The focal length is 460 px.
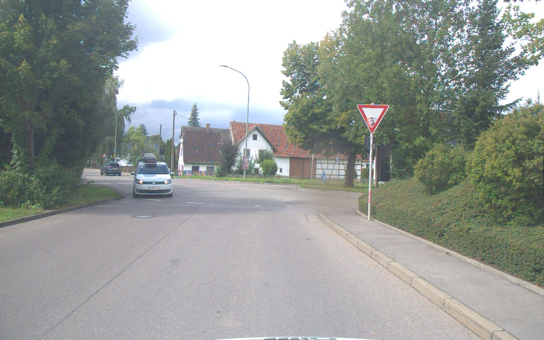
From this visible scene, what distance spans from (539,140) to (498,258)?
1.65 m

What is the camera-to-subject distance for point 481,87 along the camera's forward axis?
1166cm

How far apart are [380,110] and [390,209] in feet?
8.68

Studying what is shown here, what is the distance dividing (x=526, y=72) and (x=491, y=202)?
26.3 ft

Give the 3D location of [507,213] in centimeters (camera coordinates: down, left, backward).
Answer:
(67, -348, -689)

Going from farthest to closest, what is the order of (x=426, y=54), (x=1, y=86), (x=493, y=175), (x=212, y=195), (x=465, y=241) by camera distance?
(x=212, y=195) > (x=1, y=86) > (x=426, y=54) > (x=465, y=241) > (x=493, y=175)

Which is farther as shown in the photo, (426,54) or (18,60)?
(18,60)

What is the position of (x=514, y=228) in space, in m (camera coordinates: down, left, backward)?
(0.84, -3.44, -6.60)

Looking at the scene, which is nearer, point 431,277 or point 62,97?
point 431,277

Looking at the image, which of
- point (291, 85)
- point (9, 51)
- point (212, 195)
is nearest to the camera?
point (9, 51)

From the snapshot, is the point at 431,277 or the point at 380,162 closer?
the point at 431,277

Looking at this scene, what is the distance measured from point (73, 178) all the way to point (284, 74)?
18.2 metres

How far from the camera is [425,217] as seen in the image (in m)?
8.80

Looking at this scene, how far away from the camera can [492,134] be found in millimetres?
6653

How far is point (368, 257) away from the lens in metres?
7.93

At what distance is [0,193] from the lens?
13.7 meters

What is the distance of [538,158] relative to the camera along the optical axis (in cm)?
598

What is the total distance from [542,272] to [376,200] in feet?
23.9

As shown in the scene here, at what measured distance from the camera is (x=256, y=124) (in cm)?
7180

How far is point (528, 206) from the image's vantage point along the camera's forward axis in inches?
252

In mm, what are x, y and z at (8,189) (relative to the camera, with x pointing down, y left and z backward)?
(634, 8123, -13874)

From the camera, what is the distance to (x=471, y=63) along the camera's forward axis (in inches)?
464

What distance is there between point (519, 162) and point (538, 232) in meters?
0.91
